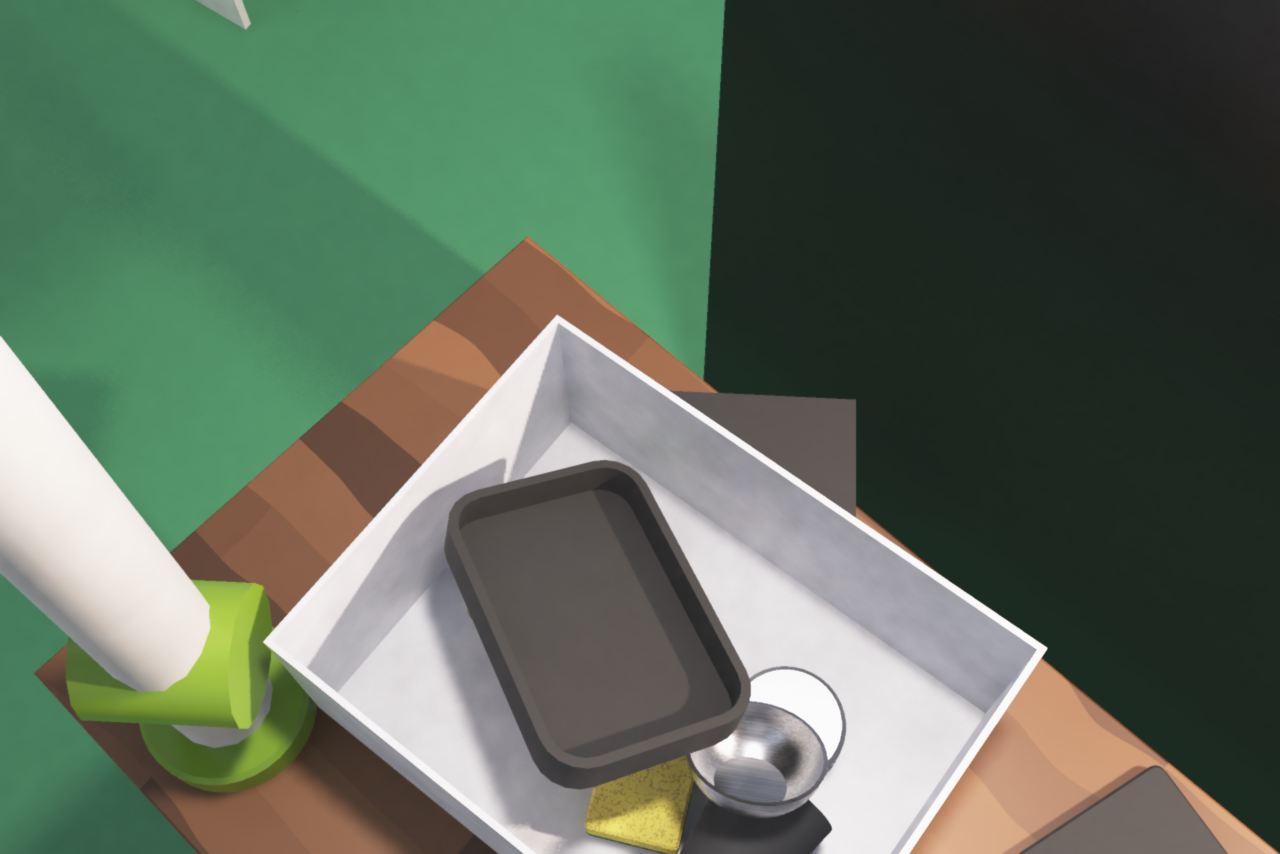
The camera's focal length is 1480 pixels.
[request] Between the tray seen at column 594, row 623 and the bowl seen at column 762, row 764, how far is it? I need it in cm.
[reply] 14.7
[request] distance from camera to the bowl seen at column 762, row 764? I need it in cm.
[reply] 99.2
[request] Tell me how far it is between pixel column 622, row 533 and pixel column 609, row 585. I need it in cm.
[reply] 4.6
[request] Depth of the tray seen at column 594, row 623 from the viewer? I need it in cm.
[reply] 99.8
